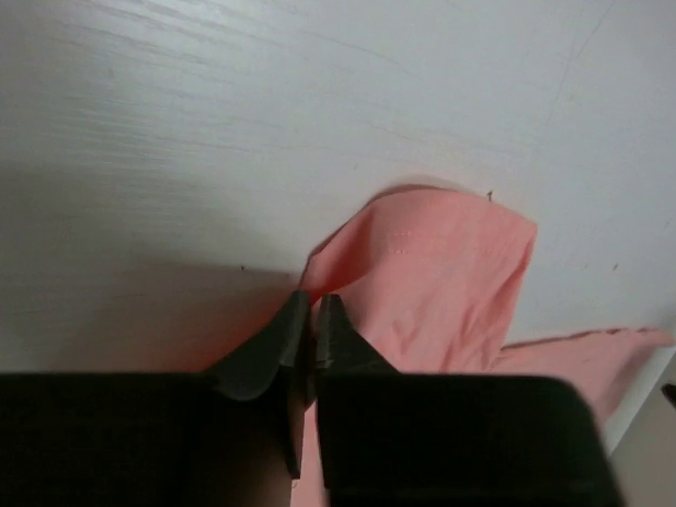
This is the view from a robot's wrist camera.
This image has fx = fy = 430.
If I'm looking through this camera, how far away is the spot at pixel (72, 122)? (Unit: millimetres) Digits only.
102
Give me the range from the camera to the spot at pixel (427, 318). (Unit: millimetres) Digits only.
206
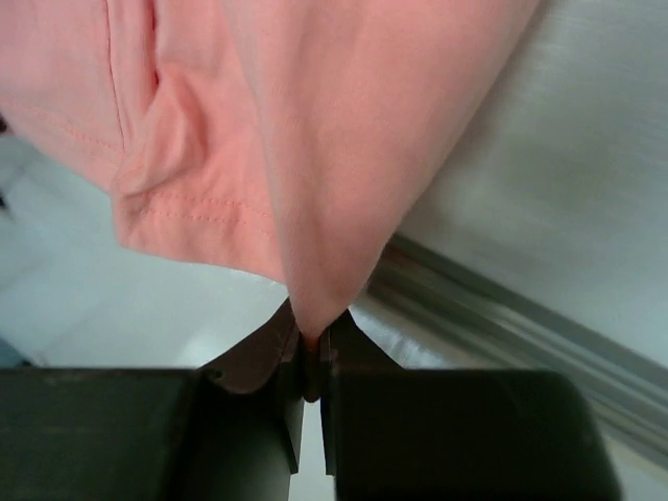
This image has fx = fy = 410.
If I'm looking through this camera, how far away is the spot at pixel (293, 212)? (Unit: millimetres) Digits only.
114
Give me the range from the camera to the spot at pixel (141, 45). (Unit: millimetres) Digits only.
134
